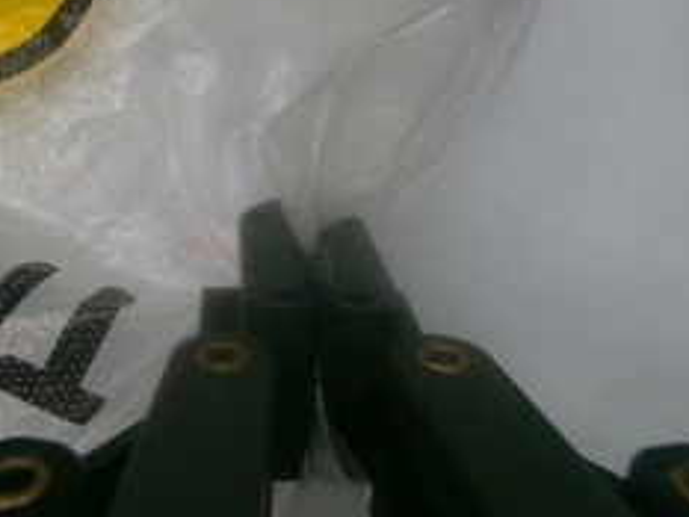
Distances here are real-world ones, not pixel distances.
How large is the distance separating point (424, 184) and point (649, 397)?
0.05m

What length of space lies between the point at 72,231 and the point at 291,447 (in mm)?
58

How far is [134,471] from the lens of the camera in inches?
2.13

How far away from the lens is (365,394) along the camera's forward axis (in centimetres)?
8.0

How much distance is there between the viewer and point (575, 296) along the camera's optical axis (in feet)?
0.40

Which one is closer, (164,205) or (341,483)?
(341,483)

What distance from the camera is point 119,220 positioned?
0.11 meters

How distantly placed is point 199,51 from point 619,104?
9.3cm

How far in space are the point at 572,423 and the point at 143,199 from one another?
83 mm

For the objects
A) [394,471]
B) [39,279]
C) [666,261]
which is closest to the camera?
[394,471]

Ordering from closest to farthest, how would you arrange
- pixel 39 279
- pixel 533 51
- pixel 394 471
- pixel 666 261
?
pixel 394 471 < pixel 39 279 < pixel 666 261 < pixel 533 51

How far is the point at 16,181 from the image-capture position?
0.12 m

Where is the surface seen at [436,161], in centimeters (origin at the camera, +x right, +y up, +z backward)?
(1.6, 1.8, -12.0)

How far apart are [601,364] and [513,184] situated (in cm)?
3.8

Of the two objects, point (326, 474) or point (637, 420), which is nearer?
point (326, 474)

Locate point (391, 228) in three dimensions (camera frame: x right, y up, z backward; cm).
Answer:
(0.7, 0.5, -11.0)

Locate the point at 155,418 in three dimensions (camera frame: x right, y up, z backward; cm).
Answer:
(-1.8, -1.6, -6.1)

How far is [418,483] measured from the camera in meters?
0.07

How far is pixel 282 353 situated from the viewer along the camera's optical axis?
0.08 metres

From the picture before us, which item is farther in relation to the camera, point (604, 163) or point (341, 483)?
point (604, 163)

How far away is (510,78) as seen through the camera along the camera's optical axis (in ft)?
0.47

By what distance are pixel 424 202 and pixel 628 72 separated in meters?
0.07

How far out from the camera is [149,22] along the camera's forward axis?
0.476 feet
